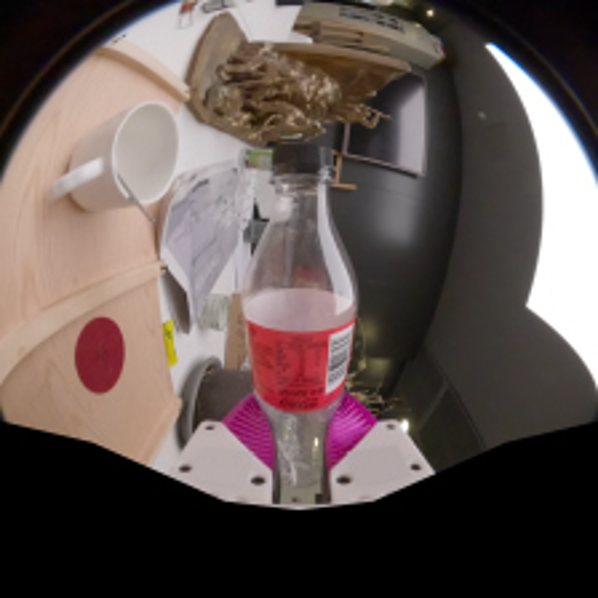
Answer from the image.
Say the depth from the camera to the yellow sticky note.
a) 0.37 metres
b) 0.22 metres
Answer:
a)
